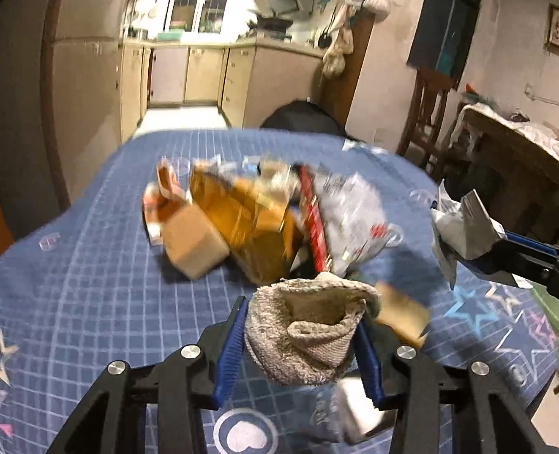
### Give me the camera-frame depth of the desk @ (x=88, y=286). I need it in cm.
about 17.0 centimetres

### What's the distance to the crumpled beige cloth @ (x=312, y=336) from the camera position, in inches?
about 3.8 inches

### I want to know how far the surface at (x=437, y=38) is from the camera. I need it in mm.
about 1296 millimetres

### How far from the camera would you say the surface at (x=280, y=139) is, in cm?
about 47.7 centimetres

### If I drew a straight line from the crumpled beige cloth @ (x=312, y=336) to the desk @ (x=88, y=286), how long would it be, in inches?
about 7.4 inches

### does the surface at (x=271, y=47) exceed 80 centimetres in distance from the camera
yes

